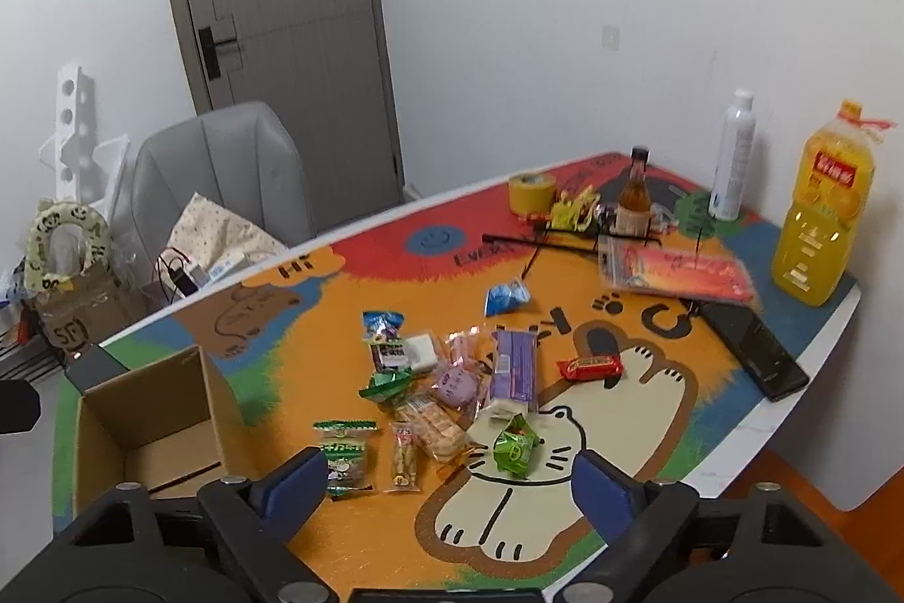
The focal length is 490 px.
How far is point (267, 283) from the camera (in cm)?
71.2
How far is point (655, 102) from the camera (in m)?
0.893
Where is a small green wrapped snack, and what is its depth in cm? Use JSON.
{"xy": [516, 446], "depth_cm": 42.0}
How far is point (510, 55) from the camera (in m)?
1.244
